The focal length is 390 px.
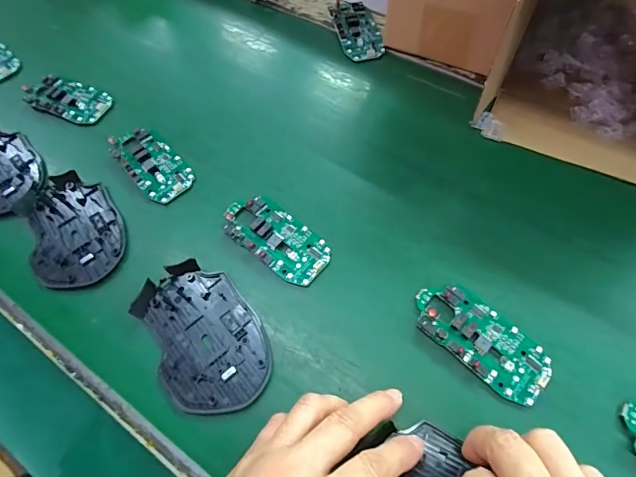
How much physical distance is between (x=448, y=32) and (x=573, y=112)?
5.46 inches

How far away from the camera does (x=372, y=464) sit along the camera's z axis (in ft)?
0.653

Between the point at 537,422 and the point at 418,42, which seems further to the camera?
the point at 418,42

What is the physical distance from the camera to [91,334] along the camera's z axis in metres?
0.308

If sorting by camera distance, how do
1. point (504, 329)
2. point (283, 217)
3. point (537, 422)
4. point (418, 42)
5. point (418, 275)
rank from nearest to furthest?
1. point (537, 422)
2. point (504, 329)
3. point (418, 275)
4. point (283, 217)
5. point (418, 42)

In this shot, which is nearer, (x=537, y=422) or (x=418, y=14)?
(x=537, y=422)

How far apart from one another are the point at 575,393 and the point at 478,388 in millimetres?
62

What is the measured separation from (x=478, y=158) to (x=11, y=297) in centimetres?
40.7

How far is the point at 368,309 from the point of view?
0.290m

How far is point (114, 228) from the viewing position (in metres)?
0.347

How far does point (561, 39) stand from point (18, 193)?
0.540 metres

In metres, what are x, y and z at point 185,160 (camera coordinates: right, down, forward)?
(-0.123, -0.074, 0.370)

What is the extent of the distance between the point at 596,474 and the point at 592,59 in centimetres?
36.6

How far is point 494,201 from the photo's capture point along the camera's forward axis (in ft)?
1.045

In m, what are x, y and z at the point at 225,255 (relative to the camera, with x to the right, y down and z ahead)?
(-0.075, 0.013, 0.324)

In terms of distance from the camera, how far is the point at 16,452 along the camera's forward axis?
266mm

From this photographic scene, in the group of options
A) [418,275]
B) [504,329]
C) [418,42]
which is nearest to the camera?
[504,329]

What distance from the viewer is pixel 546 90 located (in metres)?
0.355

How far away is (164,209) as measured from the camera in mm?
351

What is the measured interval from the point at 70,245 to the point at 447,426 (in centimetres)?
32.6

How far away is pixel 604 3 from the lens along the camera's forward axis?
382mm

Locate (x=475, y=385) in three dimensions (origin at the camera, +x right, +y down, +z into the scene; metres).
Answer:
(0.106, 0.098, 0.256)

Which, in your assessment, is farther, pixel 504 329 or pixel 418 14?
pixel 418 14
